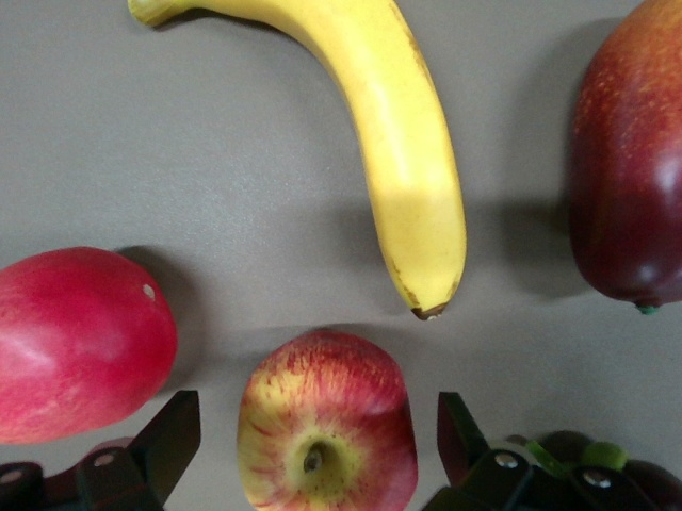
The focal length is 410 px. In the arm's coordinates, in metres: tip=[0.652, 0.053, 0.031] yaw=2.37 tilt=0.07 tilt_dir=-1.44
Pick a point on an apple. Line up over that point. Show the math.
Apple: pixel (325, 435)
Where the gripper would land: (318, 416)
Gap right in the image ≈ 0.005 m
Gap up in the image ≈ 0.003 m
Image right, in the arm's axes = (cos(yaw), sin(yaw)) = (cos(2.37), sin(2.37)) = (-0.717, 0.697)
Image up, in the arm's axes = (-sin(yaw), cos(yaw)) = (-0.697, -0.717)
Move = gap right * image right + gap up * image up = 0.005 * (-0.717, 0.697) + 0.003 * (-0.697, -0.717) = (-0.006, 0.001) m
New position = tip + move = (0.652, 0.053) + (-0.006, 0.001) = (0.646, 0.054) m
Length of the move = sqrt((-0.006)^2 + 0.001^2) = 0.006 m
Lined up already (within 0.02 m)? 0.006 < 0.02, so yes
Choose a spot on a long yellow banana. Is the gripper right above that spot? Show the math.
Long yellow banana: pixel (360, 39)
Where the gripper would land: (318, 416)
Gap right in the image ≈ 0.019 m
Gap up in the image ≈ 0.143 m
Image right, in the arm's axes = (cos(yaw), sin(yaw)) = (cos(2.37), sin(2.37)) = (-0.717, 0.697)
Image up, in the arm's axes = (-sin(yaw), cos(yaw)) = (-0.697, -0.717)
Move = gap right * image right + gap up * image up = 0.019 * (-0.717, 0.697) + 0.143 * (-0.697, -0.717) = (-0.113, -0.089) m
New position = tip + move = (0.652, 0.053) + (-0.113, -0.089) = (0.539, -0.036) m
Length of the move = sqrt((-0.113)^2 + (-0.089)^2) = 0.144 m
Lined up (within 0.02 m)? 0.144 >= 0.02, so no
